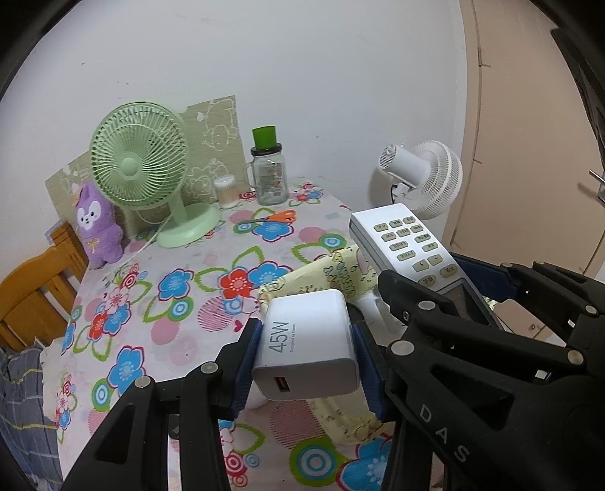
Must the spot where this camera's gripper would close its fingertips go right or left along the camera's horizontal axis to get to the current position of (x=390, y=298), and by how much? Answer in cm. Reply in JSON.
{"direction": "right", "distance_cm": 4.2}

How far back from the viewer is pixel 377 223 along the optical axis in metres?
0.139

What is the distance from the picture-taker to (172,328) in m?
0.296

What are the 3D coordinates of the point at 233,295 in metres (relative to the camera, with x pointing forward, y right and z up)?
(0.340, -0.108, -0.047)

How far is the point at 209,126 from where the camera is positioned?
1.582 feet

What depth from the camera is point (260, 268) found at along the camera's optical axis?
14.97 inches

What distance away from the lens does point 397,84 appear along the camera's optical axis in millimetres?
594

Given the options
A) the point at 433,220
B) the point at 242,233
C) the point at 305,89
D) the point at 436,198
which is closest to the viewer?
the point at 242,233

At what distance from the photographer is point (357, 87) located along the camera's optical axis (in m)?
0.564

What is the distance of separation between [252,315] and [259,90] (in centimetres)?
55.1

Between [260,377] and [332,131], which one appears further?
[332,131]

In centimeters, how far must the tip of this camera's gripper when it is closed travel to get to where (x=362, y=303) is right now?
15.9

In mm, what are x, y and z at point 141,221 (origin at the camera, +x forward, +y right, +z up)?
(527, -458, 119)

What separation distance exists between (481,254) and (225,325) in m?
1.274

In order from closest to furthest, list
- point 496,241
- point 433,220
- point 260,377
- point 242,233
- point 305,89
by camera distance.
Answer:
point 260,377
point 242,233
point 305,89
point 496,241
point 433,220

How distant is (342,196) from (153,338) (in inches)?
28.41

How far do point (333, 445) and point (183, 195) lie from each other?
63.8cm

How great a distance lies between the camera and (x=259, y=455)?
0.564 ft

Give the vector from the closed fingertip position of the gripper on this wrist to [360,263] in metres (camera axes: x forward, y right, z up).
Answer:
(0.128, 0.063, 0.036)

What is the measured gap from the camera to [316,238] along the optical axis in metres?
0.430

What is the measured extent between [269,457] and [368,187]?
861 mm

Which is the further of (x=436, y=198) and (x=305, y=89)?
(x=436, y=198)

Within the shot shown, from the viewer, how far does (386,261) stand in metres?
0.124

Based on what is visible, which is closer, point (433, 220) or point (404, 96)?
point (404, 96)

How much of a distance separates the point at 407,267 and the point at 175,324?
0.322 meters

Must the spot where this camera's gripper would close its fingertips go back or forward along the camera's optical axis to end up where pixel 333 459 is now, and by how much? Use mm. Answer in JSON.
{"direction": "forward", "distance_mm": 35}

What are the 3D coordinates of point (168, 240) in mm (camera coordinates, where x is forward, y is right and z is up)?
(454, -304, 53)
